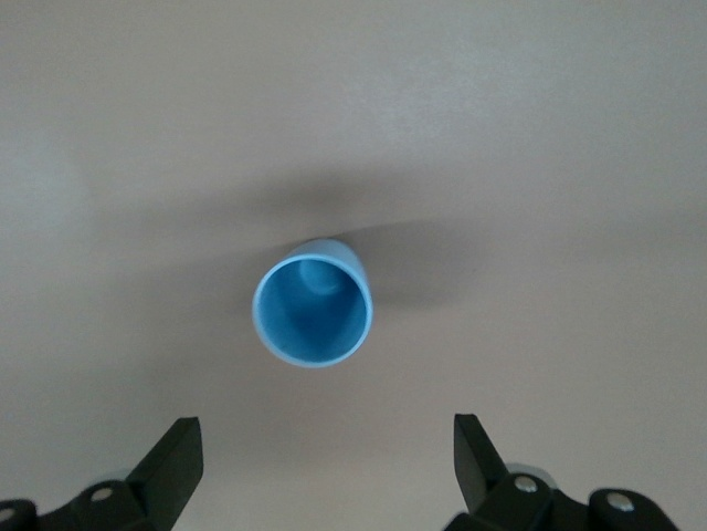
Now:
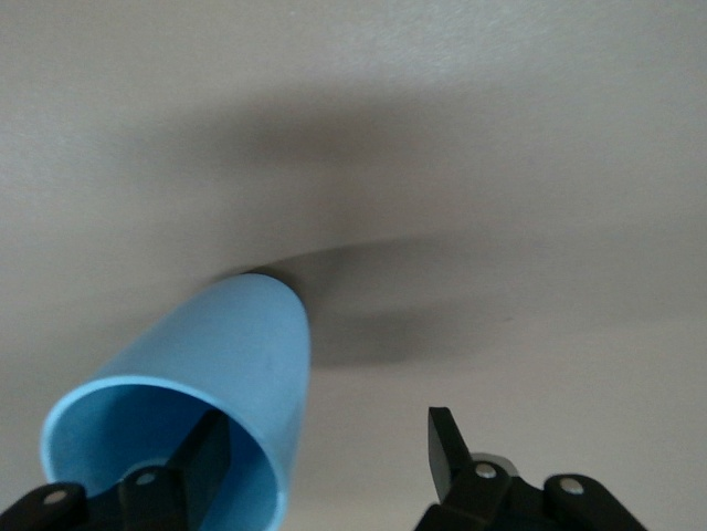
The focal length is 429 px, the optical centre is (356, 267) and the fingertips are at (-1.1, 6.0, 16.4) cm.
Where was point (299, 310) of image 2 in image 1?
[355, 258]
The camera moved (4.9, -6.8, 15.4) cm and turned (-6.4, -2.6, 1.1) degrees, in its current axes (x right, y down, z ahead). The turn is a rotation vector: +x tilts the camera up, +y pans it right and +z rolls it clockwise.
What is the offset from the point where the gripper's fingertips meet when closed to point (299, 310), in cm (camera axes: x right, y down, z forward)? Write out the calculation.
In image 1: (355, 258)
Lens distortion: small
Without the rotation = (355, 258) rotated by (6.4, 2.6, -1.1) degrees = (374, 210)
Disparity in y = 210 - 310 = -100 px
Pixels from centre = 210 - 267 = -57 px
Depth = (focal length * move down - pixels from centre * move ahead) / disparity = (429 * (-6.8) - (-57) * 15.4) / (-100) = (-2917.2 - (-877.8)) / (-100) = -2039.4 / (-100) = 20.4 cm
Right of the camera = (x - centre x) * depth / focal length = (299 - 356) * 20.4 / 429 = -2.7 cm
Down from the camera = (y - centre y) * depth / focal length = (310 - 267) * 20.4 / 429 = 2.0 cm
From the fingertips = (right, down, depth) - fingertips = (-2.7, 2.0, 20.4) - (-1.1, 6.0, 16.4) = (-1.6, -4.0, 4.0) cm
Between the fingers? no
